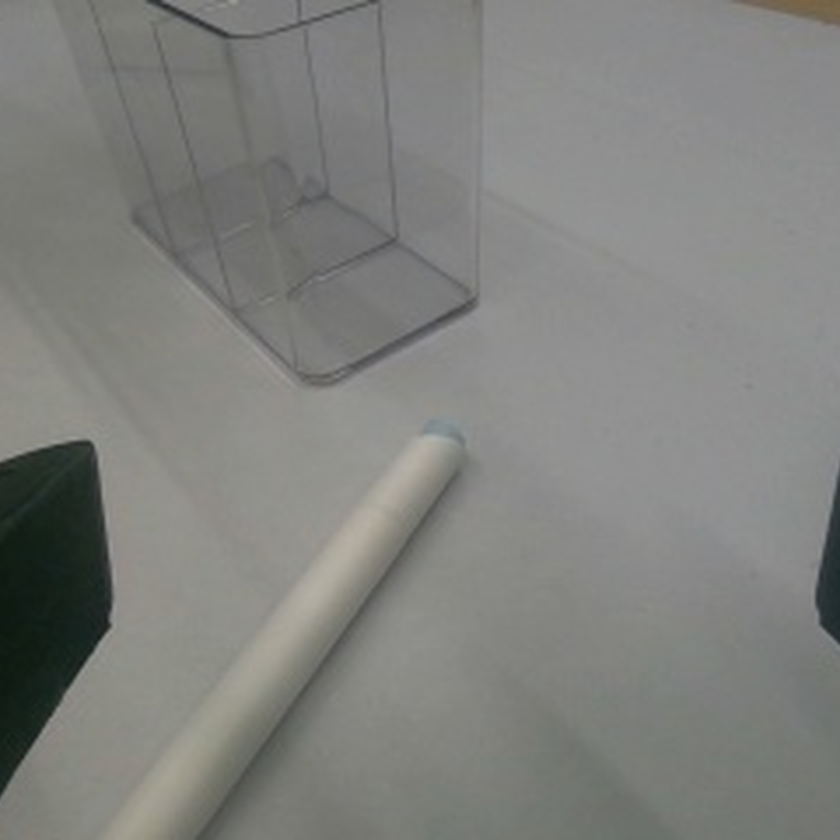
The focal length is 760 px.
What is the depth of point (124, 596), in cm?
15.6
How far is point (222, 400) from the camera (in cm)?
19.8
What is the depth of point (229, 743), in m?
0.123
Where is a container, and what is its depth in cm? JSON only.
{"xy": [306, 194], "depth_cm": 16.1}
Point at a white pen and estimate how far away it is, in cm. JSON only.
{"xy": [306, 614], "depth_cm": 13.8}
